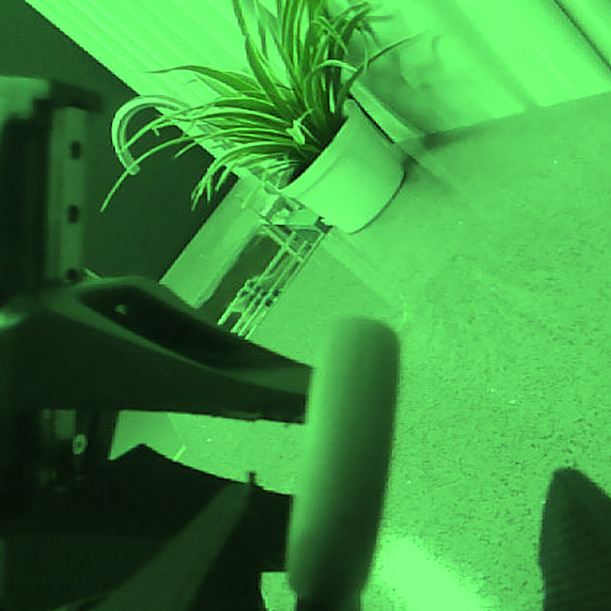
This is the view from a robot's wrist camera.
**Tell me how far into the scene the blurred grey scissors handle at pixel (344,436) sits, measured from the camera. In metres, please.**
0.081 metres.

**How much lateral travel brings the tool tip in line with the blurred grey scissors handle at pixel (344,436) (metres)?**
Left by 0.008 metres.

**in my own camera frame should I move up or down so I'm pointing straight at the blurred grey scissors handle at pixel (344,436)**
Up.

